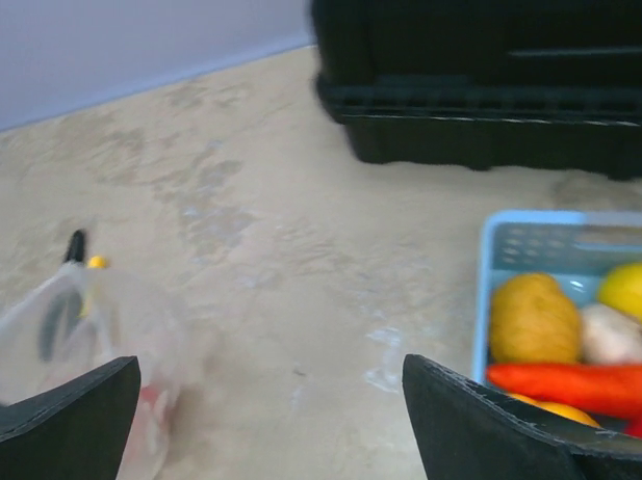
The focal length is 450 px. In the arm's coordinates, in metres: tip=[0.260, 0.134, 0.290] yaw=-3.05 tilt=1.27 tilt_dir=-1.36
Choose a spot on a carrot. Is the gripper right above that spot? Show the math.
Carrot: pixel (611, 390)
Spot straight below the gripper: (386, 453)
Error right in the picture ≈ 0.159 m
Error up in the picture ≈ 0.026 m
Picture right, in the arm's axes = (cos(yaw), sin(yaw)) = (cos(-3.05), sin(-3.05)) = (-0.996, -0.091)
Picture up, in the arm's axes = (-sin(yaw), cos(yaw)) = (0.091, -0.996)
Move = error right × picture right + error up × picture up = 0.159 × (-0.996, -0.091) + 0.026 × (0.091, -0.996) = (-0.156, -0.040) m
New position = tip + move = (0.260, 0.134) + (-0.156, -0.040) = (0.104, 0.094) m
Length of the move = √((-0.156)² + (-0.040)²) = 0.161 m
Lined up (within 0.02 m)? 0.161 ≥ 0.02, so no
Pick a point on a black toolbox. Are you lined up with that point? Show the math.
Black toolbox: pixel (553, 83)
Spot straight below the gripper: (386, 453)
Error right in the picture ≈ 0.169 m
Error up in the picture ≈ 0.226 m
Picture right, in the arm's axes = (cos(yaw), sin(yaw)) = (cos(-3.05), sin(-3.05)) = (-0.996, -0.091)
Picture up, in the arm's axes = (-sin(yaw), cos(yaw)) = (0.091, -0.996)
Move = error right × picture right + error up × picture up = 0.169 × (-0.996, -0.091) + 0.226 × (0.091, -0.996) = (-0.148, -0.240) m
New position = tip + move = (0.260, 0.134) + (-0.148, -0.240) = (0.112, -0.106) m
Length of the move = √((-0.148)² + (-0.240)²) = 0.282 m
Lined up (within 0.02 m)? 0.282 ≥ 0.02, so no
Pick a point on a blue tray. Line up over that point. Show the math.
Blue tray: pixel (570, 244)
Spot straight below the gripper: (386, 453)
Error right in the picture ≈ 0.166 m
Error up in the picture ≈ 0.133 m
Picture right, in the arm's axes = (cos(yaw), sin(yaw)) = (cos(-3.05), sin(-3.05)) = (-0.996, -0.091)
Picture up, in the arm's axes = (-sin(yaw), cos(yaw)) = (0.091, -0.996)
Move = error right × picture right + error up × picture up = 0.166 × (-0.996, -0.091) + 0.133 × (0.091, -0.996) = (-0.153, -0.148) m
New position = tip + move = (0.260, 0.134) + (-0.153, -0.148) = (0.107, -0.014) m
Length of the move = √((-0.153)² + (-0.148)²) = 0.213 m
Lined up before the move (within 0.02 m)? 0.213 ≥ 0.02, so no
